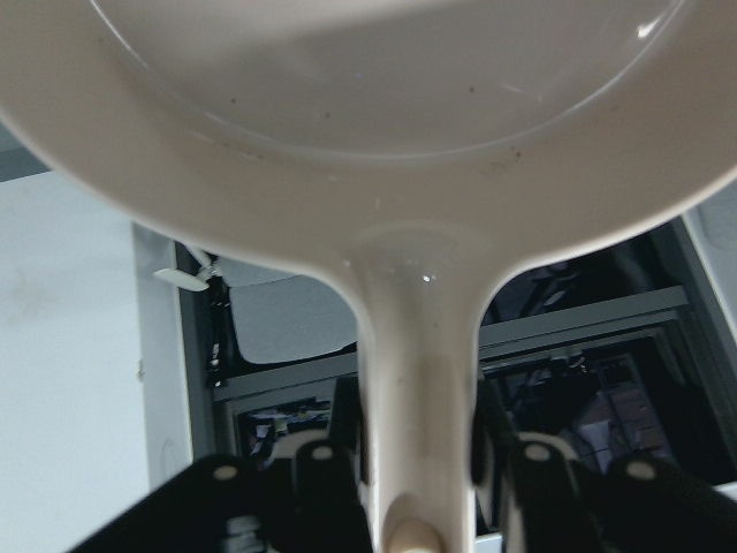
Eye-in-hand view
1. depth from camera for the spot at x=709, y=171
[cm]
Looks like 14 cm.
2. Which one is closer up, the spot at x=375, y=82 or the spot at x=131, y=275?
The nearer one is the spot at x=375, y=82.
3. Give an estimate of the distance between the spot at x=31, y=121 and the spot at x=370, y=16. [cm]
That's roughly 10 cm.
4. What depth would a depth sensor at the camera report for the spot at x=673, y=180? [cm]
I'd estimate 14 cm.
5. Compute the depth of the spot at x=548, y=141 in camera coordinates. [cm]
The camera is 17 cm from the spot at x=548, y=141.
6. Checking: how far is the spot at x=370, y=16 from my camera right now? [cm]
Its depth is about 17 cm.
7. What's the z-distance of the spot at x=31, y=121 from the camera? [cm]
13 cm or so.
